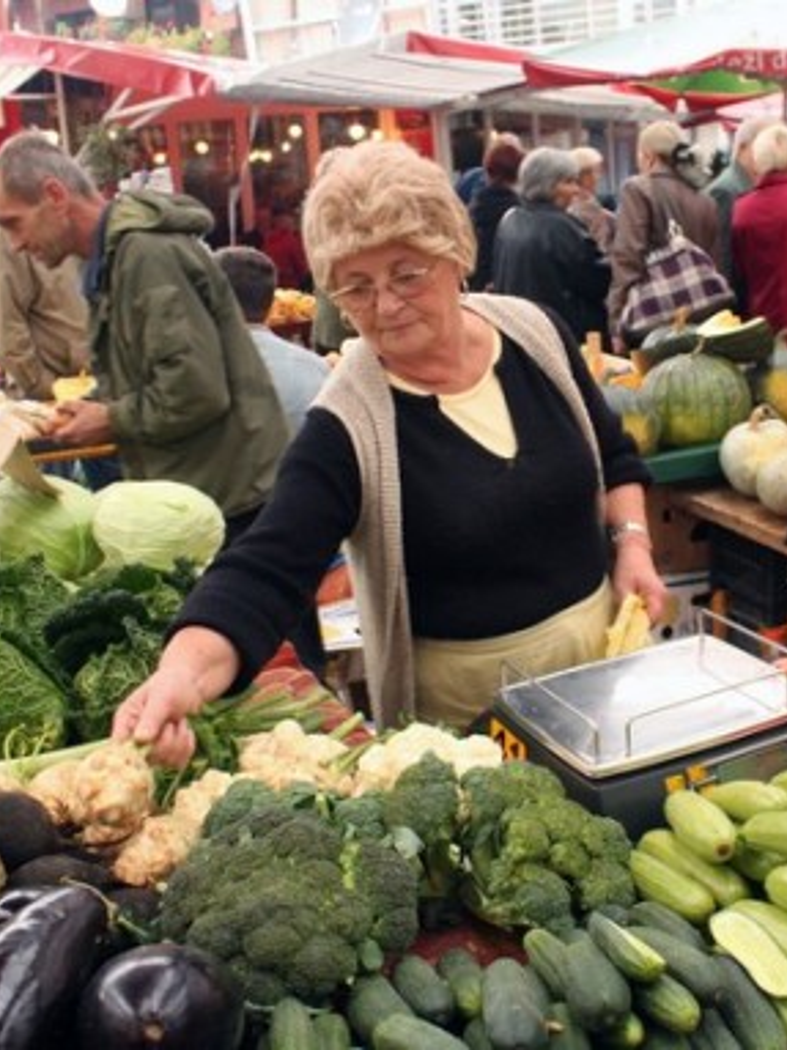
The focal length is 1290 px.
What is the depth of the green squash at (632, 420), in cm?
520.7
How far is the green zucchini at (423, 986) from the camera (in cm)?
153.8
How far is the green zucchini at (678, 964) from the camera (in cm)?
156.2
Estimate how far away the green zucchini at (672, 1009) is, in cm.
151.9
